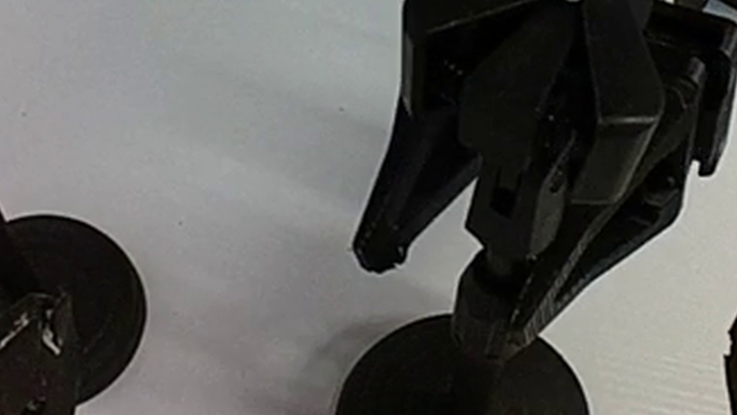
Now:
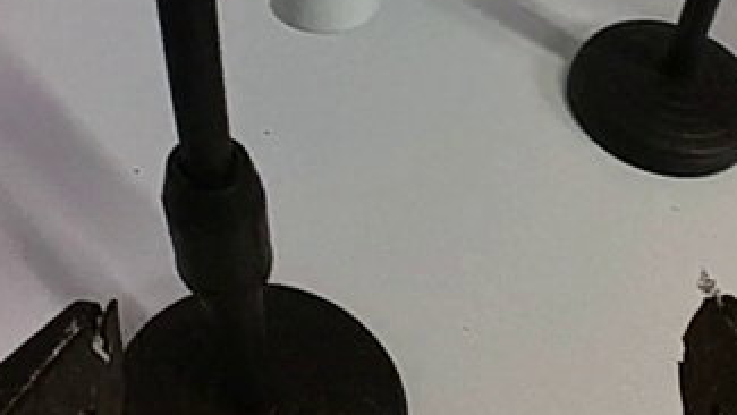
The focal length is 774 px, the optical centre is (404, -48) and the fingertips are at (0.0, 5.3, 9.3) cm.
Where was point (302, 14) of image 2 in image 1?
out of view
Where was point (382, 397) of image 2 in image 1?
[118, 278]
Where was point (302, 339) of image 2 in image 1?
[55, 247]
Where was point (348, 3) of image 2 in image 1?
out of view
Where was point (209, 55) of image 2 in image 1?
out of view
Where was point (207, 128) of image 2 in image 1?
out of view
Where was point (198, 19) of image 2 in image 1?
out of view
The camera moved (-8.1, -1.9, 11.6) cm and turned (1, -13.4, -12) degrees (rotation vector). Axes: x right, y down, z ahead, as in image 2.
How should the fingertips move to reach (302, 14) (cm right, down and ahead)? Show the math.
Match in image 1: out of view, so can't triangulate
Depth by eye ≈ 16.2 cm
Right of the camera = (x − centre x) × depth ÷ focal length = (302 − 404) × 16.2 ÷ 774 = -2.1 cm
Down from the camera = (y − centre y) × depth ÷ focal length = (14 − (-48)) × 16.2 ÷ 774 = 1.3 cm
Offset = (right, down, depth) − fingertips = (-2.1, 1.3, 16.2) − (0.0, 5.3, 9.3) = (-2.1, -4.0, 6.9) cm
Would the fingertips close on that exact spot? no
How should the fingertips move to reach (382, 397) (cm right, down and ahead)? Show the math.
Match in image 1: (118, 278)
Lens distortion: too large to triangulate
Depth by eye ≈ 24.6 cm
Right of the camera ≈ -0.8 cm
Down from the camera ≈ 16.0 cm
Offset = (right, down, depth) − fingertips = (-0.8, 16.0, 24.6) − (0.0, 5.3, 9.3) = (-0.8, 10.7, 15.3) cm
Would the fingertips close on that exact spot? no
